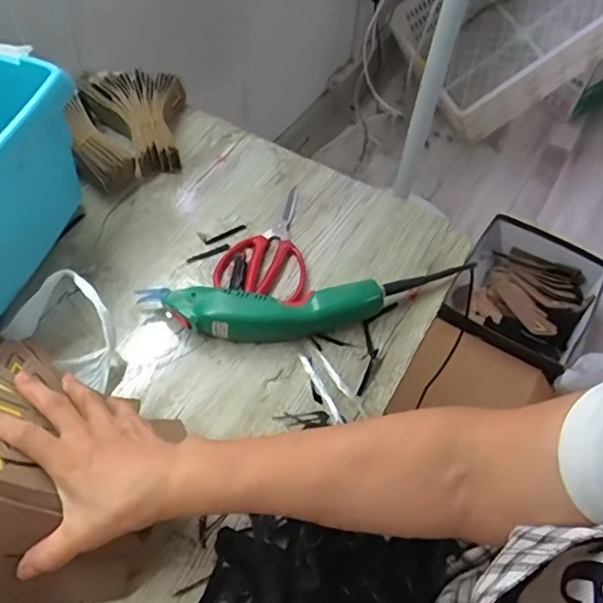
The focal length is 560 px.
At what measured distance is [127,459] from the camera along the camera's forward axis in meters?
0.401

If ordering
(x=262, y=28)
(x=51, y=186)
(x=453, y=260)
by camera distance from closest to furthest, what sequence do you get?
1. (x=51, y=186)
2. (x=453, y=260)
3. (x=262, y=28)

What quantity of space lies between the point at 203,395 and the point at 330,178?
1.118 feet

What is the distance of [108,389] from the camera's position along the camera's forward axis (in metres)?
0.529

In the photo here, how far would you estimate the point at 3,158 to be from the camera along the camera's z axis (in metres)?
0.496

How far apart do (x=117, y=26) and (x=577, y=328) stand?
1.167 meters

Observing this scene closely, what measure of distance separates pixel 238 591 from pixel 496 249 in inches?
43.29

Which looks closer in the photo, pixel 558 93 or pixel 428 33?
pixel 428 33

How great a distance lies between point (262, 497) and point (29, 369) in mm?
246

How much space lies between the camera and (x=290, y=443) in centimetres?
39.3

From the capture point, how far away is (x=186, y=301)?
0.561 metres

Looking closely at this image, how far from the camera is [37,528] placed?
39.0 cm

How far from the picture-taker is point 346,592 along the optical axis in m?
0.441

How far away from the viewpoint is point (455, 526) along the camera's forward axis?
361 mm

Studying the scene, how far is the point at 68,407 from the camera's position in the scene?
43.5 centimetres

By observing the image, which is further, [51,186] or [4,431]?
[51,186]

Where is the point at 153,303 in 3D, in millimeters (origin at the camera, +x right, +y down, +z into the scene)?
(-158, 3, 594)

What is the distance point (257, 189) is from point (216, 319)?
227 mm

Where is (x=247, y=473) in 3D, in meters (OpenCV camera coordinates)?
(-0.037, 0.119, 0.386)

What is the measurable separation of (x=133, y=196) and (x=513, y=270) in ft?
3.118

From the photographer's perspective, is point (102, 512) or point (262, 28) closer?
point (102, 512)

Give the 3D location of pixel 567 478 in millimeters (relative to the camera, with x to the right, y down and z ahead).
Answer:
(140, 93, 294)

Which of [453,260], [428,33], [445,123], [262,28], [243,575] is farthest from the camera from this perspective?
[445,123]
